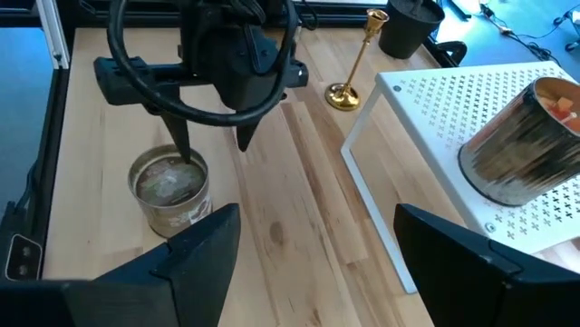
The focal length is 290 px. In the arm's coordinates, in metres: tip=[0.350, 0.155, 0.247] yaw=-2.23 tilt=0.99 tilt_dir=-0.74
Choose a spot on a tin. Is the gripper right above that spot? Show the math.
Tin: pixel (172, 193)
Going straight down, the gripper lands at: (274, 318)
Offset right in the picture ~ -0.117 m
Offset up in the picture ~ 0.103 m
Picture right, in the arm's axes = (cos(yaw), sin(yaw)) = (cos(-2.23), sin(-2.23)) = (-0.612, -0.790)
Picture up, in the arm's axes = (-sin(yaw), cos(yaw)) = (0.790, -0.612)
Move = offset right * picture right + offset up * picture up = -0.117 * (-0.612, -0.790) + 0.103 * (0.790, -0.612) = (0.153, 0.029) m
New position = tip + move = (0.350, 0.155) + (0.153, 0.029) = (0.503, 0.184) m
Distance to move = sqrt(0.153**2 + 0.029**2) = 0.156 m
Lined up (within 0.02 m)? 0.156 >= 0.02, so no
